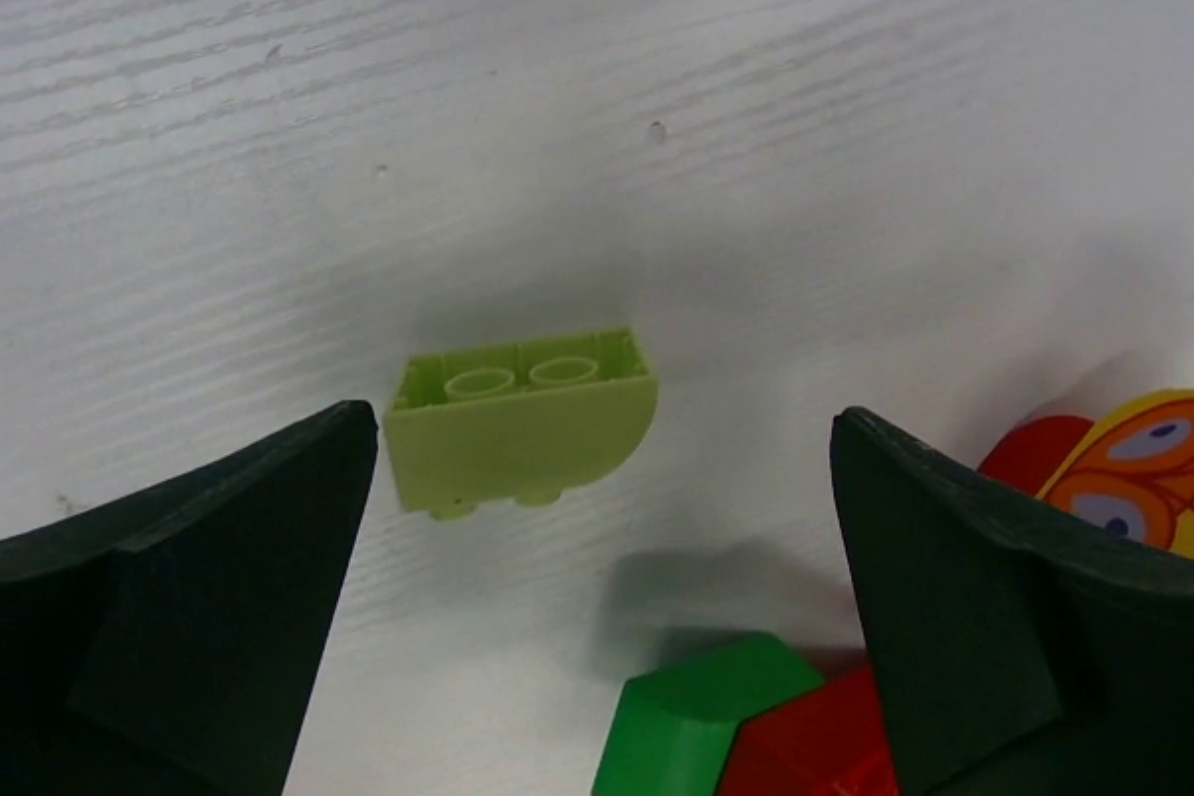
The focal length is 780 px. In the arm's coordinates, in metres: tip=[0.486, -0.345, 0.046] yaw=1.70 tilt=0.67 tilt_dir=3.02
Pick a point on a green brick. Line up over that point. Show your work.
Green brick: pixel (680, 715)
Spot straight below the gripper: (597, 421)
Offset right in the picture ≈ 0.015 m
Offset up in the picture ≈ -0.058 m
Picture right, in the arm's axes = (cos(yaw), sin(yaw)) = (cos(1.70), sin(1.70)) = (-0.129, 0.992)
Picture up, in the arm's axes = (-sin(yaw), cos(yaw)) = (-0.992, -0.129)
Move = offset right × picture right + offset up × picture up = 0.015 × (-0.129, 0.992) + (-0.058) × (-0.992, -0.129) = (0.056, 0.022) m
New position = tip + move = (0.486, -0.345) + (0.056, 0.022) = (0.542, -0.323) m
Length of the move = √(0.056² + 0.022²) = 0.060 m
Already lined up (within 0.02 m)? 0.060 ≥ 0.02, so no
